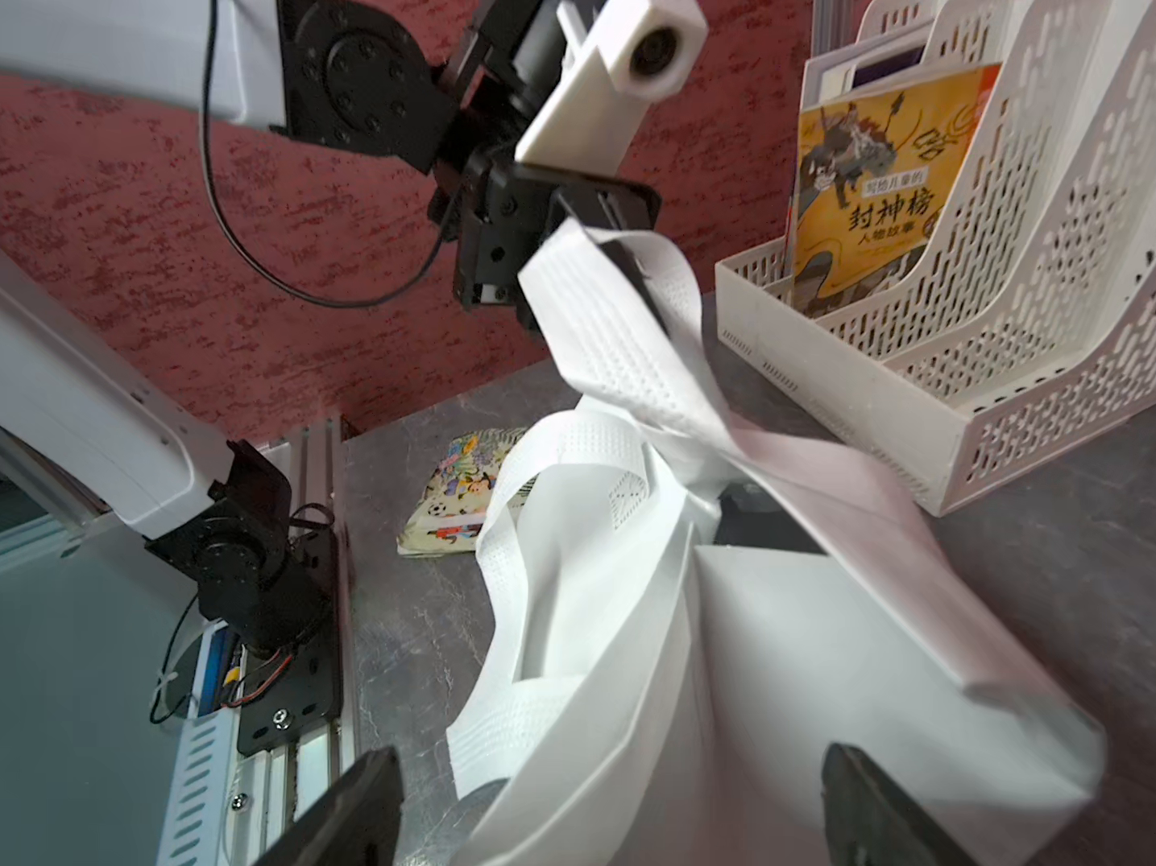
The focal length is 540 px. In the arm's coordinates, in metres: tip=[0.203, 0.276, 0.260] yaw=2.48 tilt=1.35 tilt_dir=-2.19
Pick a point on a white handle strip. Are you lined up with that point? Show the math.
White handle strip: at (595, 277)
Where the gripper would land if lowered vertically: below the image
Gap right in the image ≈ 0.002 m
Gap up in the image ≈ 0.117 m
Image right, in the arm's axes = (cos(yaw), sin(yaw)) = (cos(2.48), sin(2.48)) = (-0.789, 0.614)
Image up, in the arm's axes = (-sin(yaw), cos(yaw)) = (-0.614, -0.789)
Move = gap right × image right + gap up × image up = 0.002 × (-0.789, 0.614) + 0.117 × (-0.614, -0.789) = (-0.073, -0.091) m
New position = tip + move = (0.203, 0.276) + (-0.073, -0.091) = (0.130, 0.185) m
Length of the move = √((-0.073)² + (-0.091)²) = 0.117 m
Lined up (within 0.02 m)? 0.117 ≥ 0.02, so no
